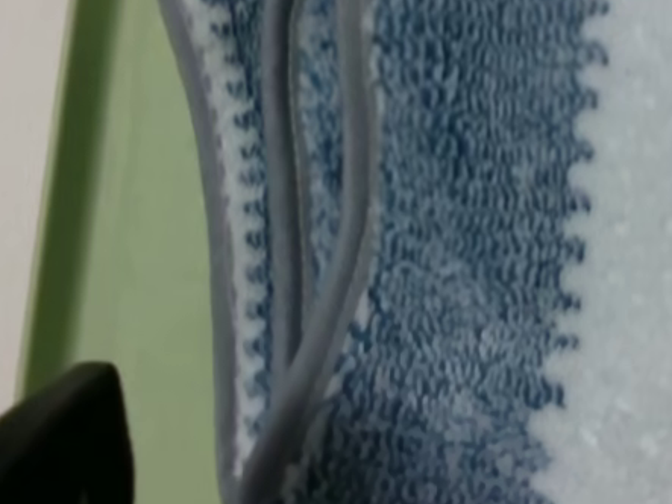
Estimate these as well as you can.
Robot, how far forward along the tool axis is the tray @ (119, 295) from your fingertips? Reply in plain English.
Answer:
111 mm or so.
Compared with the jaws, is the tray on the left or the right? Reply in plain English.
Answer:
left
